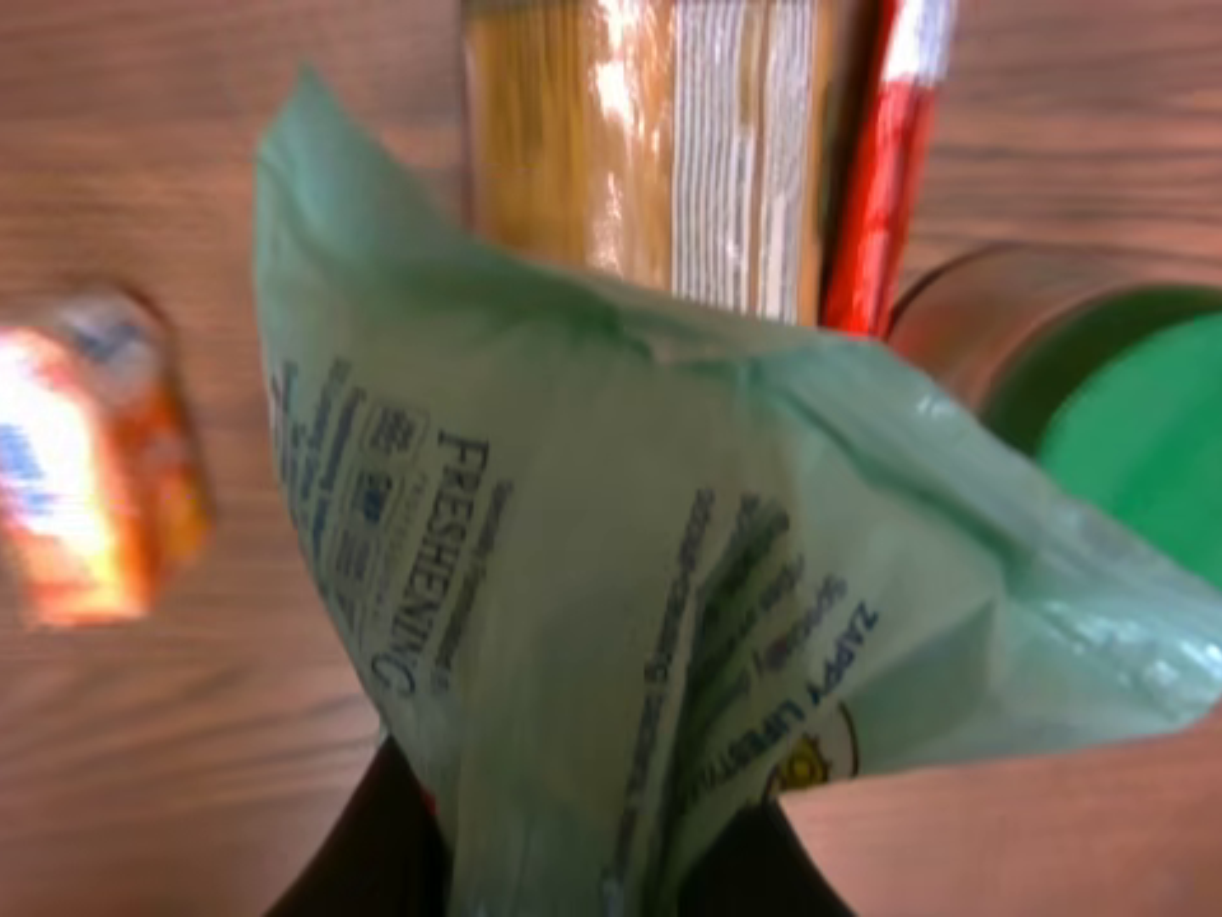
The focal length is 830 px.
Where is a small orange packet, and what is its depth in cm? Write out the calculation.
Position in the image: (59, 383)
Edges: (41, 315), (132, 620)
Span in pixels = sqrt((132 - 41)^2 + (620 - 315)^2) = 318 px
True span ≈ 7.5 cm
Depth = focal length * true span / span in pixels = 830 * 7.5 / 318 = 19.6 cm
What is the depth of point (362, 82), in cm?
20.7
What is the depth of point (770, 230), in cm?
18.6
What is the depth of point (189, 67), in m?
0.206
